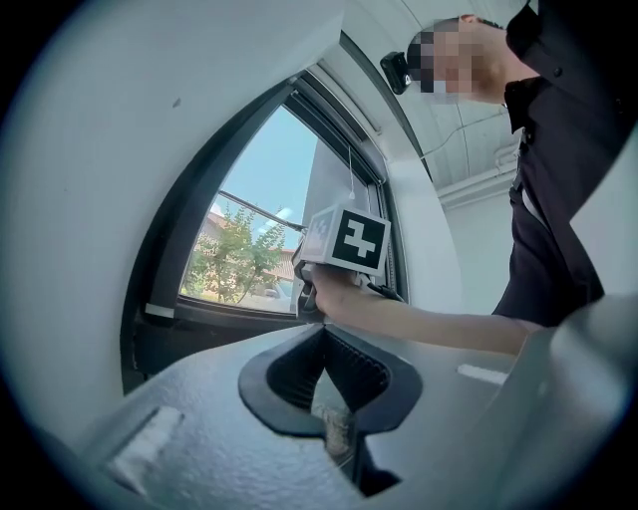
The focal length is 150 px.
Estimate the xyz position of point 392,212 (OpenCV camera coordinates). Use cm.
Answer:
(37.8, -20.7, 74.6)

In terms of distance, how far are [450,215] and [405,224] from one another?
1.929 m

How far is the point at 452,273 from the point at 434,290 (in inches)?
3.92

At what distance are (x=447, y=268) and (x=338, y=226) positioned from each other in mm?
617

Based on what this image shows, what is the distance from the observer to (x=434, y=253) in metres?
0.562

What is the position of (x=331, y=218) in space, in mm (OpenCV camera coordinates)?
(10, -33, 150)

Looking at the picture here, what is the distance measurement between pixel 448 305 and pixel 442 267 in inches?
6.08

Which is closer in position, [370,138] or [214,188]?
[214,188]

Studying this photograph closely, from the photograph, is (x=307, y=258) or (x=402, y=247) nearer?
(x=307, y=258)

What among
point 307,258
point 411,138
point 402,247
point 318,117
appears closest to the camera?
point 307,258

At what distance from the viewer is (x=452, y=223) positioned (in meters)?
1.778

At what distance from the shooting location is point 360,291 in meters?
0.172

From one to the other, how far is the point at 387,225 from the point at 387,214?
654 millimetres

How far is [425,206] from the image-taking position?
25.56 inches

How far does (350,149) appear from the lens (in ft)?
2.052

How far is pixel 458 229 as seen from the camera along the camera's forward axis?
5.554 feet

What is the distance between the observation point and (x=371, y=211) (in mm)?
790

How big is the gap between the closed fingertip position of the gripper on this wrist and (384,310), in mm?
70

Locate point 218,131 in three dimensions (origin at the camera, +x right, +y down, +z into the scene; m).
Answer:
(-0.154, -0.179, 0.163)

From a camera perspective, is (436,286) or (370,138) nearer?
(436,286)

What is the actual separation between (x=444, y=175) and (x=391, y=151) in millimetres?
1409

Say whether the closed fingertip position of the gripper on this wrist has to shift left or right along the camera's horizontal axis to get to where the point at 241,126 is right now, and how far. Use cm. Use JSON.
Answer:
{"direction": "left", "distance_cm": 16.3}

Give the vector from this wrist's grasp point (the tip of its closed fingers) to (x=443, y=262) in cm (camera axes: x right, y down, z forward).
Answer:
(49.5, -0.7, 41.3)

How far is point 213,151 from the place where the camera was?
17.6cm

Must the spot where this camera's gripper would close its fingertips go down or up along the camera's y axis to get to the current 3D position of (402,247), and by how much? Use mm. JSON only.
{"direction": "up", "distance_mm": 71}

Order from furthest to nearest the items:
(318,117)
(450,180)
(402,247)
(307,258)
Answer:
(450,180) → (402,247) → (318,117) → (307,258)

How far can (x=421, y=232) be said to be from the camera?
63.2cm
